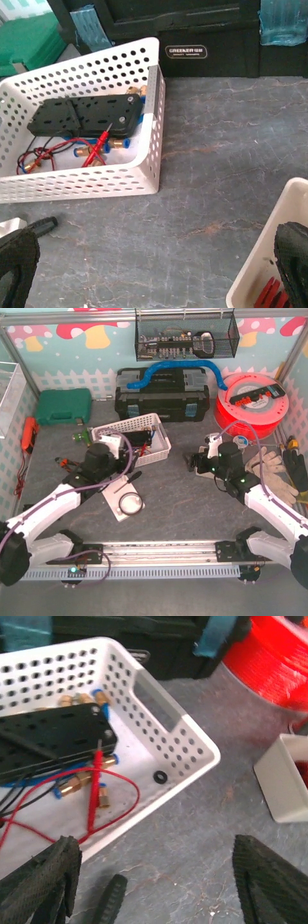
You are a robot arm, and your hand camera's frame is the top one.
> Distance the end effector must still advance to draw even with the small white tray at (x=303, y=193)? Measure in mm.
87
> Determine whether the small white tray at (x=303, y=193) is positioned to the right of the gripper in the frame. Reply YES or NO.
YES.
